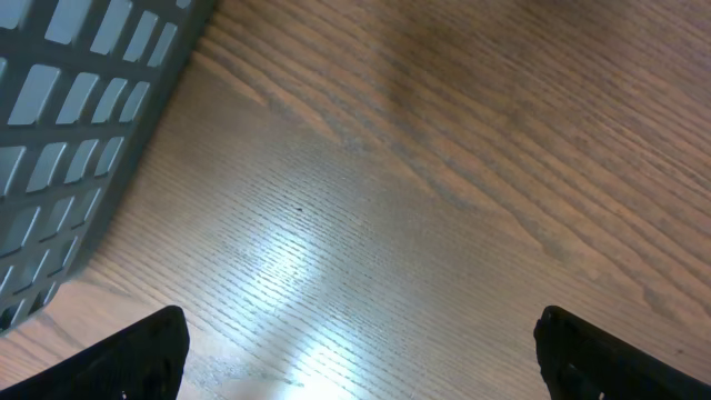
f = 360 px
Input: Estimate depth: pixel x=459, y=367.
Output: That's 27.4 cm.
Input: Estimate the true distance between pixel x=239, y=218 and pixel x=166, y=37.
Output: I get 12.6 cm.
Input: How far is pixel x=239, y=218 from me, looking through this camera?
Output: Its depth is about 26.7 cm.
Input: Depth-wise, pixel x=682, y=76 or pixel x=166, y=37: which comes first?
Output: Pixel x=166, y=37 is closer.
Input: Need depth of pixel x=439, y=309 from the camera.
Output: Around 26.8 cm.
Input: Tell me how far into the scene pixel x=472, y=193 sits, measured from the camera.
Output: Close to 25.3 cm.
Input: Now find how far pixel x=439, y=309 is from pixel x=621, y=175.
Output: Best guess: 15.7 cm.
